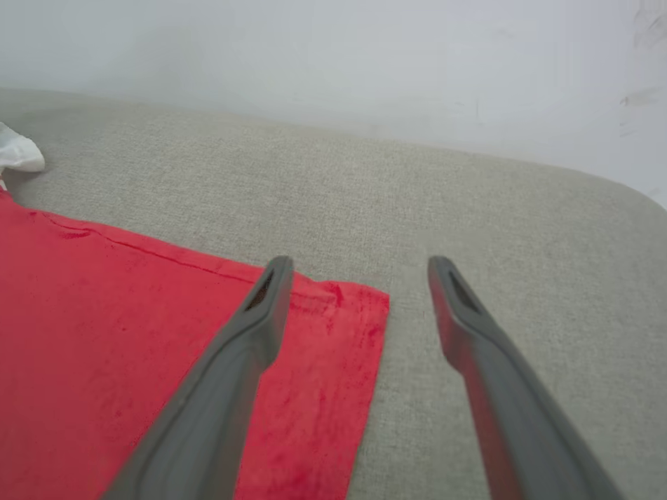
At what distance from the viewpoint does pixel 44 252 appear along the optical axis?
23.1 cm

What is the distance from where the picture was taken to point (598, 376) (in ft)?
0.621

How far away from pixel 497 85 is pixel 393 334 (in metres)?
0.412

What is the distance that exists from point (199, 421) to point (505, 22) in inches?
20.03

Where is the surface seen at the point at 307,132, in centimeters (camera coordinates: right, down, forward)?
(-2.7, -12.5, 36.3)

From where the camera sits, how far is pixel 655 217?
30.0 cm

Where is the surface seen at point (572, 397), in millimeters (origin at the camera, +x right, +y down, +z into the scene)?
(134, 83, 181)

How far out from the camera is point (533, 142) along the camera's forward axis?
0.488 metres

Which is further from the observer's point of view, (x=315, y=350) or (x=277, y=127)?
(x=277, y=127)

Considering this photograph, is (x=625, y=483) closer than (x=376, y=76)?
Yes

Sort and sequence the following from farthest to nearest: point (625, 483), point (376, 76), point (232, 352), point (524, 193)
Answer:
point (376, 76), point (524, 193), point (625, 483), point (232, 352)

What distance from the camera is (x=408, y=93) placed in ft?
1.582

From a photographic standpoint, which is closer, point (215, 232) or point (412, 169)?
point (215, 232)

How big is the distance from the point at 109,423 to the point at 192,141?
0.823 ft

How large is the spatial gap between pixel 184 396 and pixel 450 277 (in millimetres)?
68

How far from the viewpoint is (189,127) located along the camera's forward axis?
0.356m

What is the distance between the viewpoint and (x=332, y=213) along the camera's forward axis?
26.4 cm

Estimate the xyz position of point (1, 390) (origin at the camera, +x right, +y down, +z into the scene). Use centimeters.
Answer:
(-16.9, 7.2, 17.6)

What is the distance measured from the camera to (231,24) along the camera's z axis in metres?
0.473

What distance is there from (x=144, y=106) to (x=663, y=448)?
0.524 m

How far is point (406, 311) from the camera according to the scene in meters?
0.211

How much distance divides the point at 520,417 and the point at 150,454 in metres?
0.064

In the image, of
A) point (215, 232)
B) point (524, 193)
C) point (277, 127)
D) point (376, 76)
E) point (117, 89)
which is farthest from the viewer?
point (117, 89)
